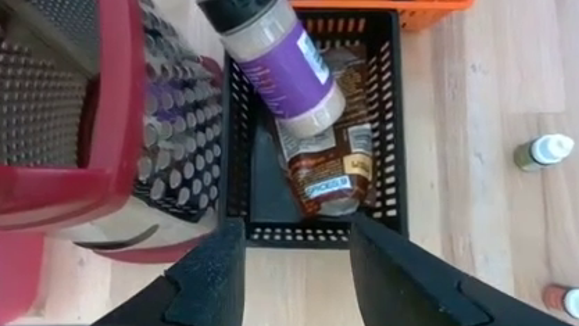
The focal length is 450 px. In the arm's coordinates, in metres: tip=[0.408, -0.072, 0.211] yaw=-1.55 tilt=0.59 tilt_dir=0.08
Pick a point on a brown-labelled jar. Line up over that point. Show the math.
Brown-labelled jar: at (326, 157)
Going straight down, the gripper lands at: (281, 254)
Offset right in the picture ≈ 0.031 m
Offset up in the picture ≈ 0.062 m
Picture right, in the arm's axes = (cos(yaw), sin(yaw)) = (cos(-1.55), sin(-1.55)) = (0.021, -1.000)
Picture up, in the arm's axes = (-sin(yaw), cos(yaw)) = (1.000, 0.021)
Move = offset right × picture right + offset up × picture up = 0.031 × (0.021, -1.000) + 0.062 × (1.000, 0.021) = (0.063, -0.030) m
Goal = tip + move = (0.408, -0.072) + (0.063, -0.030) = (0.471, -0.102) m
Distance to move = √(0.063² + (-0.030)²) = 0.070 m
Lined up to begin with (within 0.02 m)? 0.070 ≥ 0.02, so no
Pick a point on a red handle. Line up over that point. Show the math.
Red handle: at (123, 53)
Going straight down, the gripper lands at: (281, 254)
Offset right in the picture ≈ -0.054 m
Offset up in the picture ≈ 0.060 m
Picture right, in the arm's axes = (cos(yaw), sin(yaw)) = (cos(-1.55), sin(-1.55)) = (0.021, -1.000)
Picture up, in the arm's axes = (-sin(yaw), cos(yaw)) = (1.000, 0.021)
Move = offset right × picture right + offset up × picture up = -0.054 × (0.021, -1.000) + 0.060 × (1.000, 0.021) = (0.059, 0.055) m
Goal = tip + move = (0.408, -0.072) + (0.059, 0.055) = (0.467, -0.017) m
Distance to move = √(0.059² + 0.055²) = 0.081 m
Lined up to begin with (within 0.02 m)? 0.081 ≥ 0.02, so no
